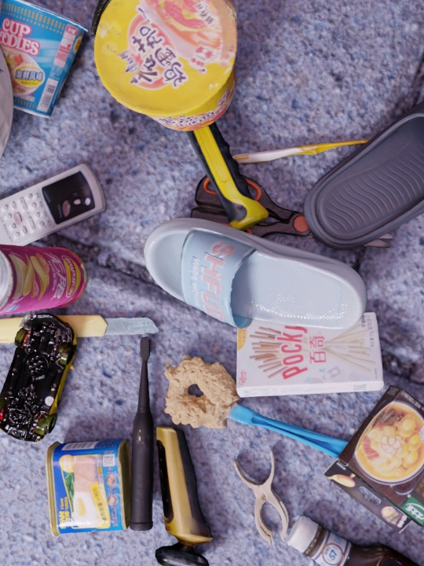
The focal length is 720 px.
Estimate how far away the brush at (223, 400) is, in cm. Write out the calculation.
Edges: (166, 402), (347, 441)
Real size across the view ~ 20.8 cm
Apparent size = sqrt((347 - 166)**2 + (441 - 402)**2) = 185 px
Depth = focal length * real size / apparent size = 720 * 20.8 / 185 = 81.0 cm
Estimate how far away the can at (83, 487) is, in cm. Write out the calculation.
Edges: (88, 441), (88, 531)
Real size across the view ~ 10.2 cm
Apparent size = 531 - 441 = 90 px
Depth = focal length * real size / apparent size = 720 * 10.2 / 90 = 81.6 cm
